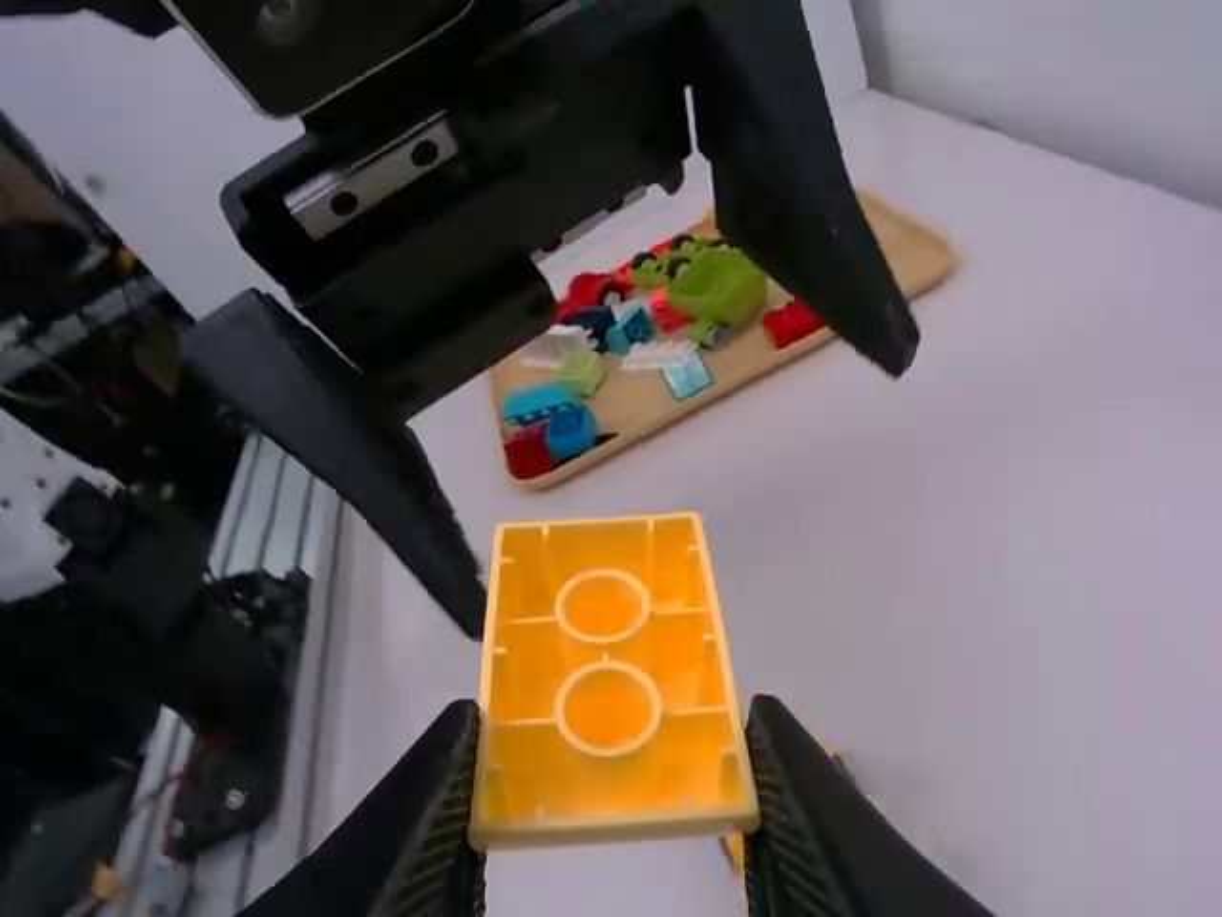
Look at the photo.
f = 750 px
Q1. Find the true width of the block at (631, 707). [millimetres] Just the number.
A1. 31

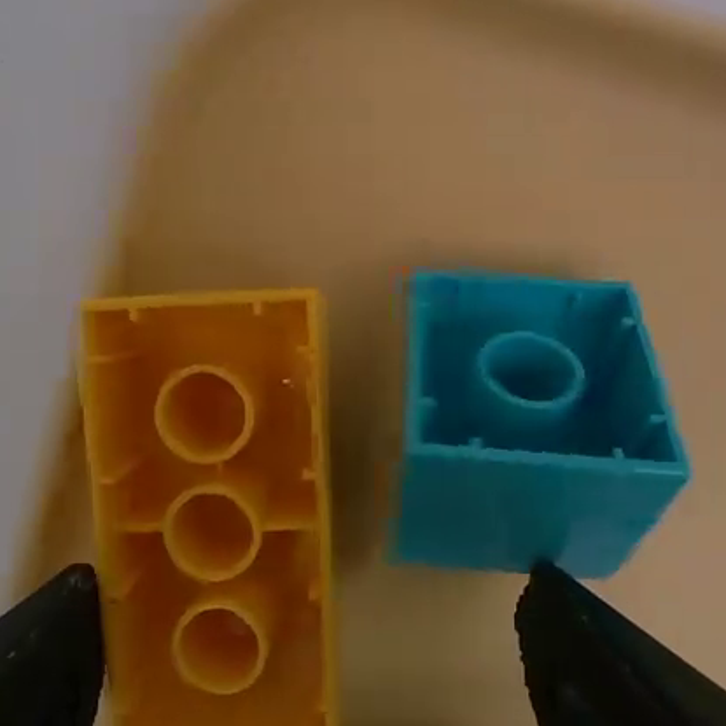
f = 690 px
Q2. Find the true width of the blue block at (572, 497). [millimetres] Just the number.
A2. 31

